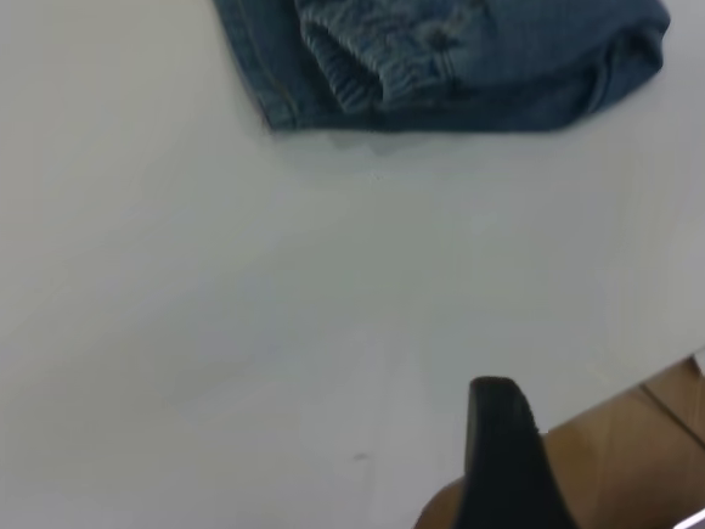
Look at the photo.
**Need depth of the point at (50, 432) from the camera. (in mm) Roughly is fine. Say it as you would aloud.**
Four hundred twenty-two millimetres

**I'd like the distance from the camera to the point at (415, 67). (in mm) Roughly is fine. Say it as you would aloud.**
Four hundred thirty-seven millimetres

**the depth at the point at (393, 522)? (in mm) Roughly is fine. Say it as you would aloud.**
Four hundred nine millimetres

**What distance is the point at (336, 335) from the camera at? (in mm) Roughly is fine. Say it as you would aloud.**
Four hundred forty-seven millimetres

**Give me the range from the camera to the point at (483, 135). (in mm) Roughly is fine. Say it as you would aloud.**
Five hundred three millimetres

